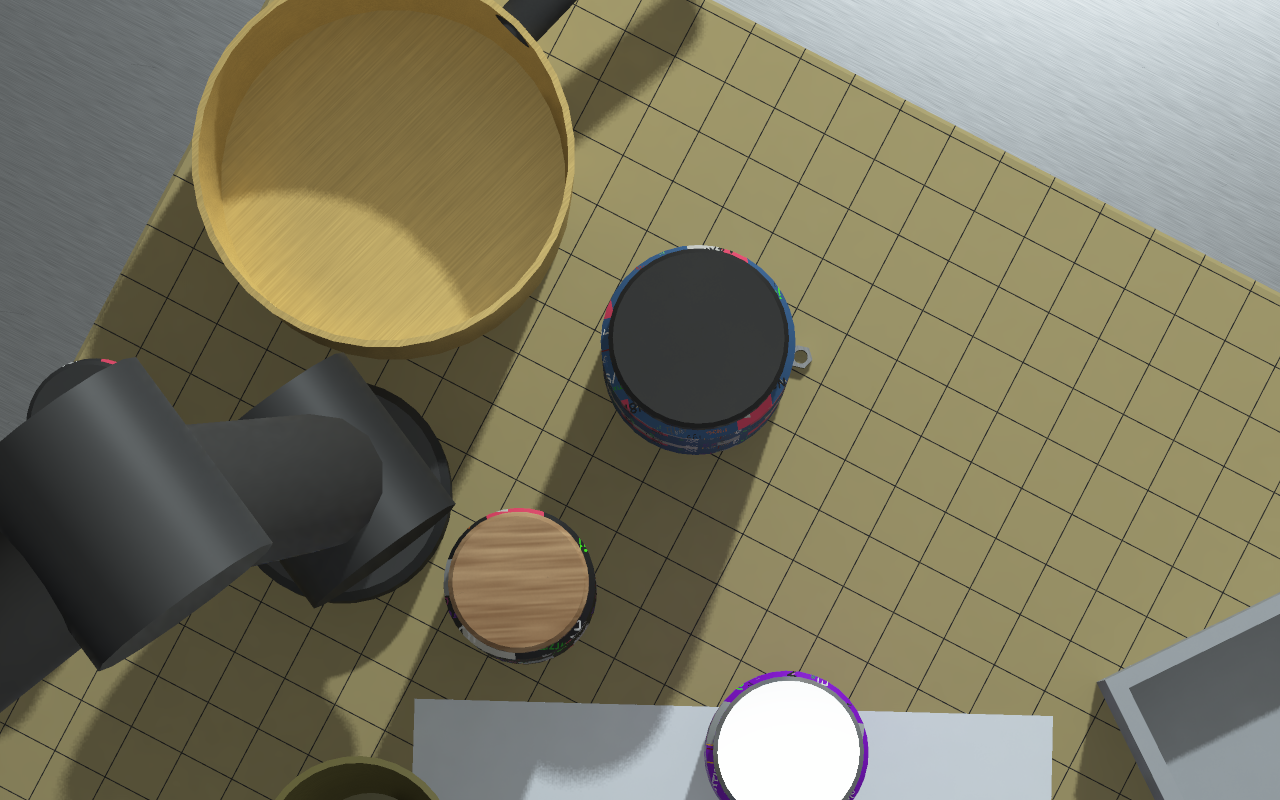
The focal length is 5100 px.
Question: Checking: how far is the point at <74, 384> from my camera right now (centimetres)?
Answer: approximately 225 cm

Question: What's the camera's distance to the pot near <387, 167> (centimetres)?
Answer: approximately 235 cm

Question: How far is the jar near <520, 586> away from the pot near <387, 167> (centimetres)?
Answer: approximately 23 cm

